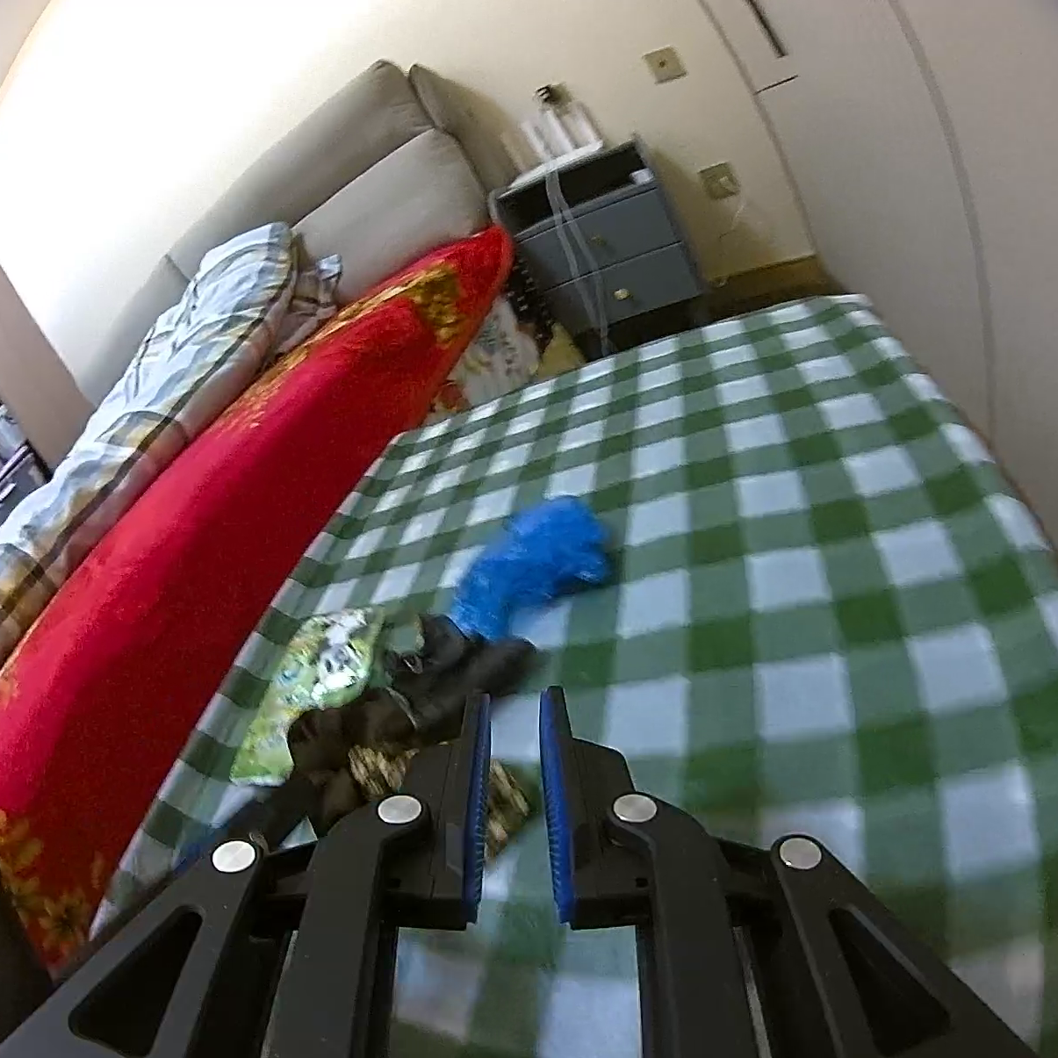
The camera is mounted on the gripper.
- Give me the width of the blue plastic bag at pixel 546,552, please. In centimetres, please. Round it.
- 4 centimetres
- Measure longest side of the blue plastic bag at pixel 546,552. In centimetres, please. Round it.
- 9 centimetres
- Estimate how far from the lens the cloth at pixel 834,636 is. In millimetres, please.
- 174 millimetres
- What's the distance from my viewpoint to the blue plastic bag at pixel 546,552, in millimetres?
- 259 millimetres
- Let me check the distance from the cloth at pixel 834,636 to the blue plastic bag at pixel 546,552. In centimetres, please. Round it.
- 14 centimetres
